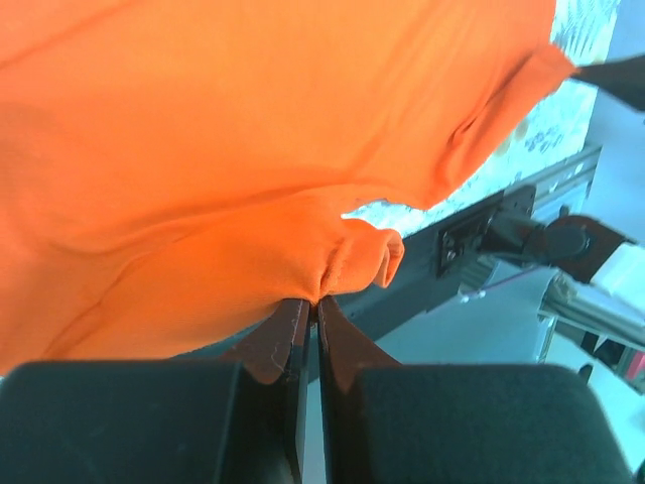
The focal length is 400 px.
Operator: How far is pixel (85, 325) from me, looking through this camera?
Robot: Pixel (85, 325) has a depth from the camera of 248 mm.
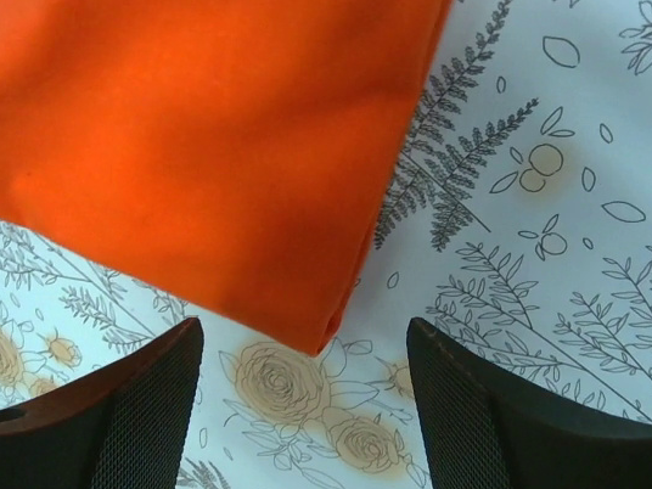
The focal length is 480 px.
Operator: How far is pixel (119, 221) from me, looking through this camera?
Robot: Pixel (119, 221) has a depth from the camera of 163 mm.
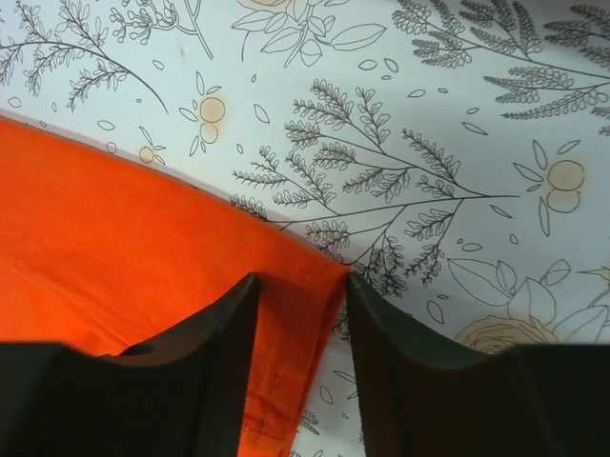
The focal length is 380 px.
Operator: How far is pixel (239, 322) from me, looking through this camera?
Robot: Pixel (239, 322) has a depth from the camera of 103 mm.
